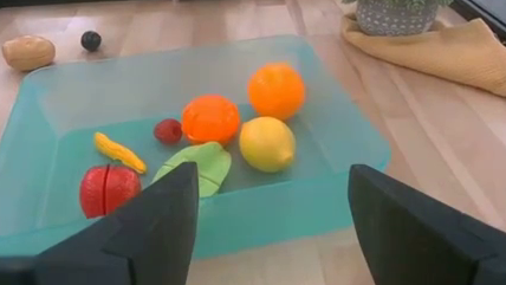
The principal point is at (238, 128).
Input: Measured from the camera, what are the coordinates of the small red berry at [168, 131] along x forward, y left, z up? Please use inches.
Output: 13.5, 2.4, -0.3
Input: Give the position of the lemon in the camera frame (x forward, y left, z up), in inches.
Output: 11.7, -1.0, -0.5
